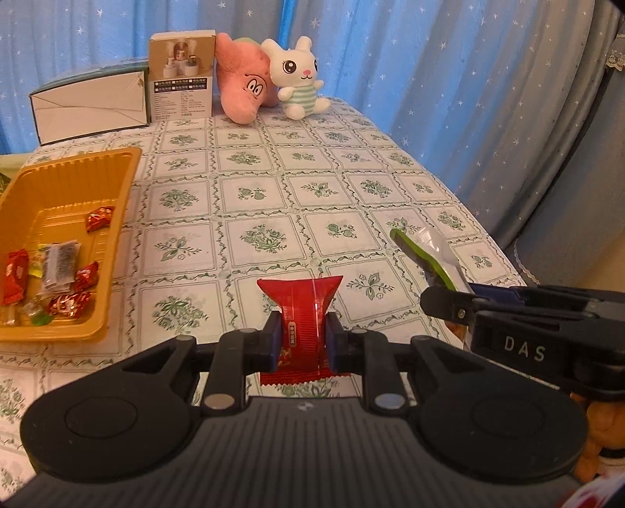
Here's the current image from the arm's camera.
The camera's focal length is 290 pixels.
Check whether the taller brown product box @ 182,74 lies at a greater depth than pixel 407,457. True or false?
true
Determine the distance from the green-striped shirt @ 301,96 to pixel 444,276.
52.6 cm
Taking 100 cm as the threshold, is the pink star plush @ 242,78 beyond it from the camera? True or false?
false
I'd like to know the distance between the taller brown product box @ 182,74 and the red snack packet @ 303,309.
55.1 cm
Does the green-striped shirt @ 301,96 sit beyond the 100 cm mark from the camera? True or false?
false
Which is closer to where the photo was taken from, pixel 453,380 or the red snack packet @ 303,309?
pixel 453,380
